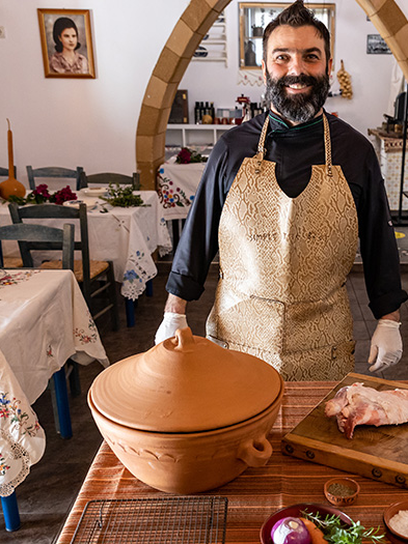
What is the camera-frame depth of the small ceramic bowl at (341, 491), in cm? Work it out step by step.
Edge pixels: (323, 491), (359, 491)
Actual size parallel to the image plane ≈ 6.1 cm
Apparent size = 359 − 323 = 36 px
Focal length ≈ 580 px
Depth = focal length × actual size / apparent size = 580 × 6.1 / 36 = 98.3 cm
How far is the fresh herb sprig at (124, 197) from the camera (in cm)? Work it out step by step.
Edge pixels: (100, 197), (143, 200)
Actual size parallel to the image plane ≈ 29.9 cm
Apparent size = √((143 − 100)² + (200 − 197)²) = 43 px
Depth = focal length × actual size / apparent size = 580 × 29.9 / 43 = 403.3 cm
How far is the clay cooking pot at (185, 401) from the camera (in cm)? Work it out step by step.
Edge pixels: (114, 453), (276, 371)
Actual size parallel to the image plane ≈ 29.3 cm
Apparent size = √((276 − 114)² + (453 − 371)²) = 182 px
Depth = focal length × actual size / apparent size = 580 × 29.3 / 182 = 93.4 cm
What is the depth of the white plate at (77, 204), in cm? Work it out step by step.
Edge pixels: (63, 202), (96, 207)
Actual size parallel to the image plane ≈ 22.6 cm
Apparent size = √((96 − 63)² + (207 − 202)²) = 33 px
Depth = focal length × actual size / apparent size = 580 × 22.6 / 33 = 397.2 cm
